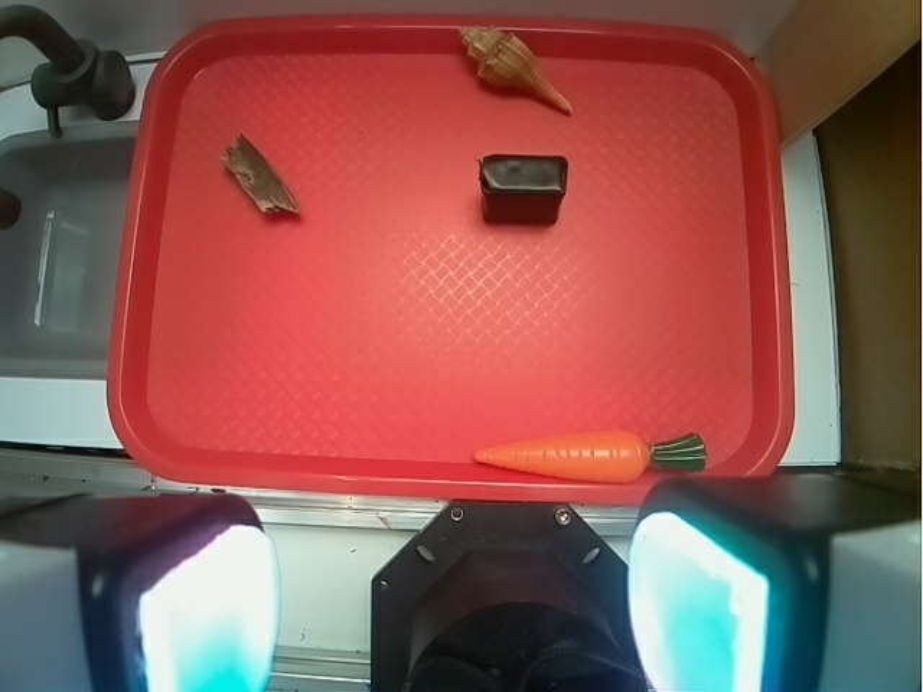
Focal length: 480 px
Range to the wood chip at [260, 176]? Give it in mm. 296 millimetres
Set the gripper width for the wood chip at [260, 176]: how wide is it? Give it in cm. 2.2 centimetres
